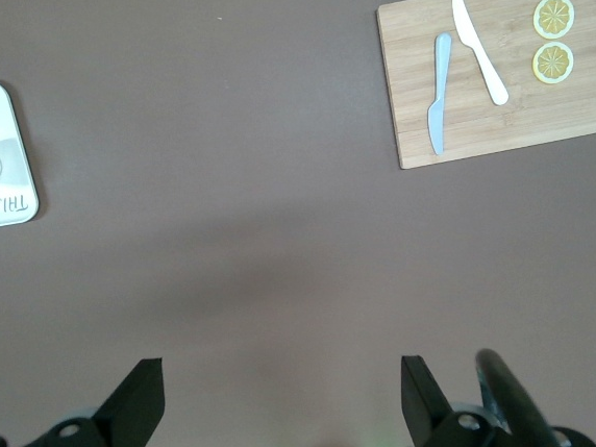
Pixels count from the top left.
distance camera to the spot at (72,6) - 590 millimeters
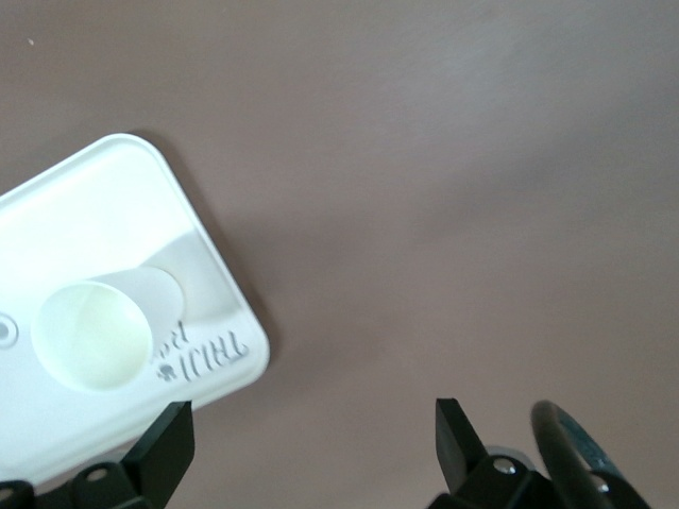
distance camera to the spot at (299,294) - 336 millimeters
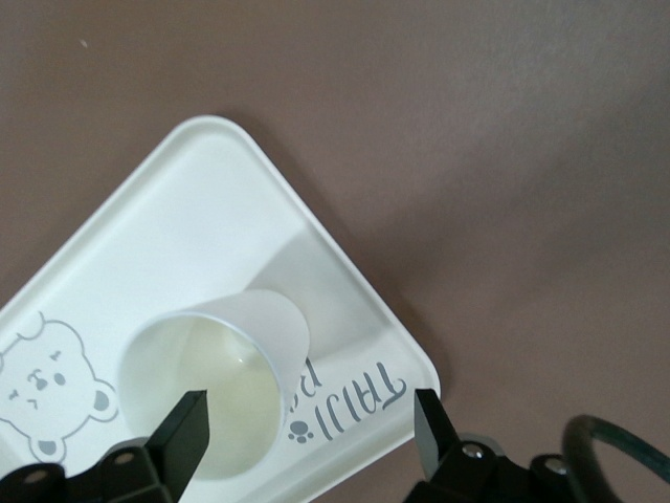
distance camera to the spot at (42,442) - 295 millimeters
